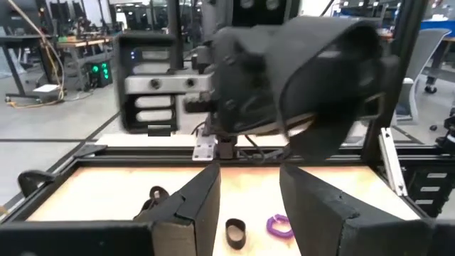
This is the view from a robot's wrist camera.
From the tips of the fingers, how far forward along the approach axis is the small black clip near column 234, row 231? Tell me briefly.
About 8.2 inches, forward only.

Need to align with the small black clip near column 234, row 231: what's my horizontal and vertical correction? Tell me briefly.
You'd go 0.1 inches left and 9.3 inches down.

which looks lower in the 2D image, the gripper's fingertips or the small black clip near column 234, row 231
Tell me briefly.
In the 2D image, the small black clip near column 234, row 231 appears lower than the gripper's fingertips.

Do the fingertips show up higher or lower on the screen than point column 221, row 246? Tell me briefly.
The fingertips are higher in the image.

